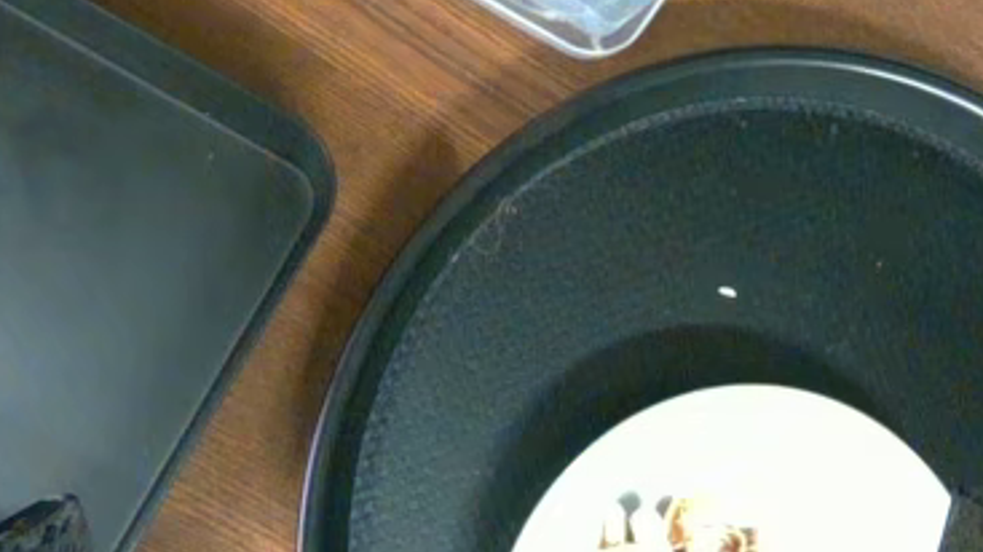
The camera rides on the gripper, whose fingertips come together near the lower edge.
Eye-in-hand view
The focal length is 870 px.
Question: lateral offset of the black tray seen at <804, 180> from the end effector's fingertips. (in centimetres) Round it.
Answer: Right by 11 cm

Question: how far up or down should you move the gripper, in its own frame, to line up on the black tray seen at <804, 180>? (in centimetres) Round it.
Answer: Down by 6 cm

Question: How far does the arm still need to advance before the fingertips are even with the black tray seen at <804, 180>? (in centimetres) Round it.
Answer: 25 cm

